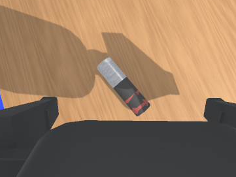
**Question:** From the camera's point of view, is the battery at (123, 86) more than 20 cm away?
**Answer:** No

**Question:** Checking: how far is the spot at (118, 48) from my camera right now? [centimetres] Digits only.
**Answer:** 14.2

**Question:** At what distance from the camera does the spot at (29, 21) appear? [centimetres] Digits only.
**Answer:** 14.8

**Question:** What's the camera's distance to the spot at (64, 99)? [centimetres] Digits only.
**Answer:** 14.8

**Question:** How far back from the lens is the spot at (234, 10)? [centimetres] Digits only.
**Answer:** 13.4

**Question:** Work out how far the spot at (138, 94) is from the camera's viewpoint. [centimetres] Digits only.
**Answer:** 13.0

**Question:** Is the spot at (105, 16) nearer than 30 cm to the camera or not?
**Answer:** Yes

